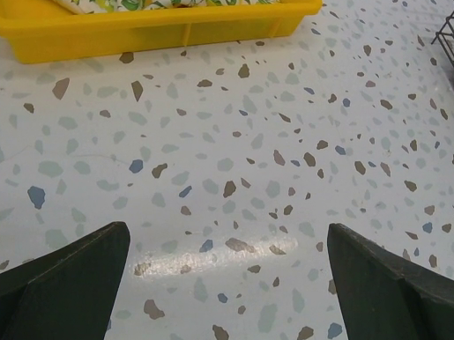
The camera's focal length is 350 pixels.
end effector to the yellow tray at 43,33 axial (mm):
214
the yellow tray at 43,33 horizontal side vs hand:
left
